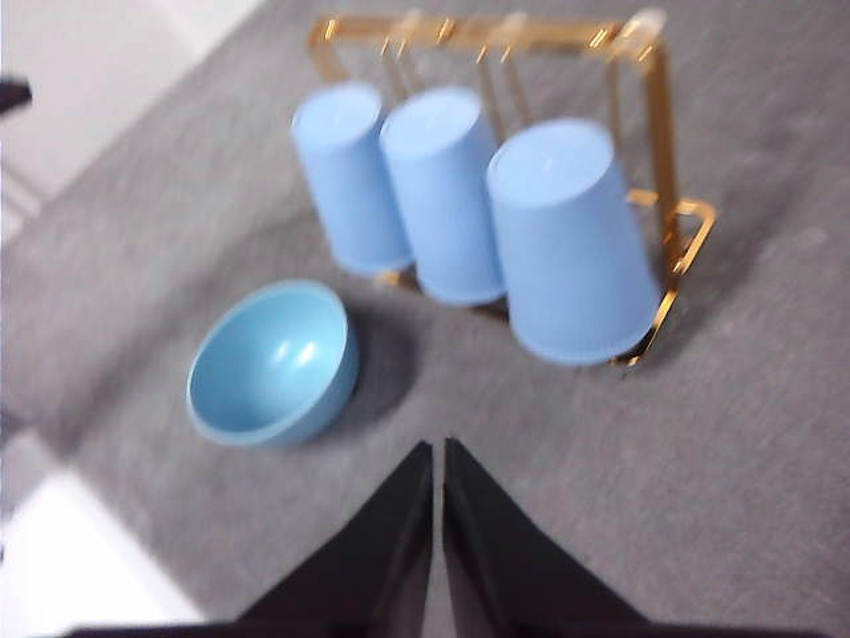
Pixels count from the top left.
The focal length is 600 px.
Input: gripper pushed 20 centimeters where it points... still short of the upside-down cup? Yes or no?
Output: No.
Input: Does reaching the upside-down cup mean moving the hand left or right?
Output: Right.
